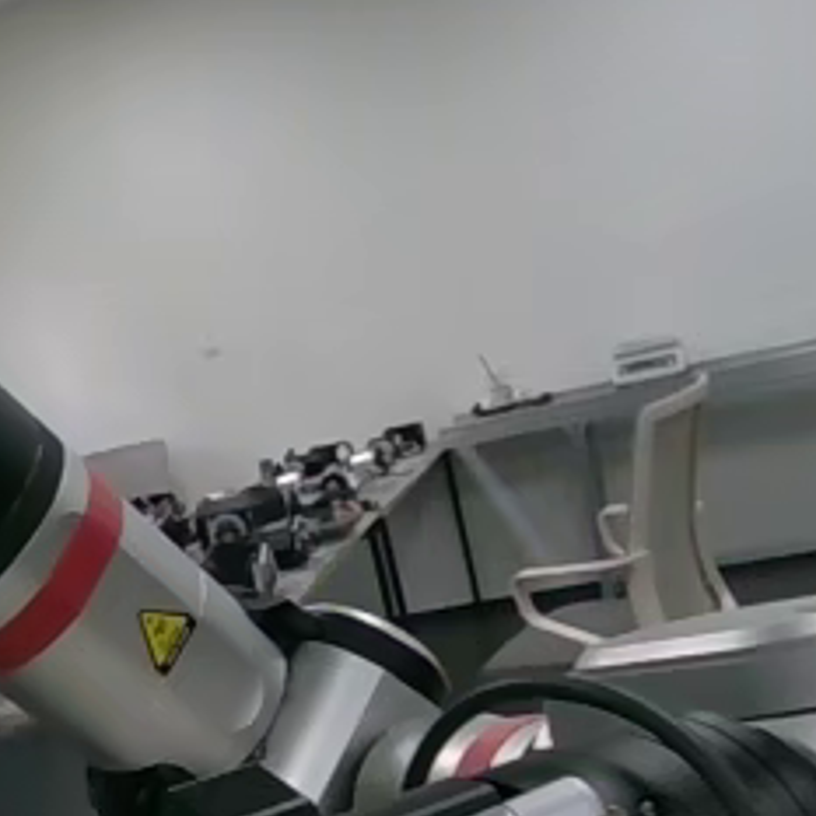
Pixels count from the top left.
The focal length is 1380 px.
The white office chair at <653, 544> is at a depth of 275.3 cm.
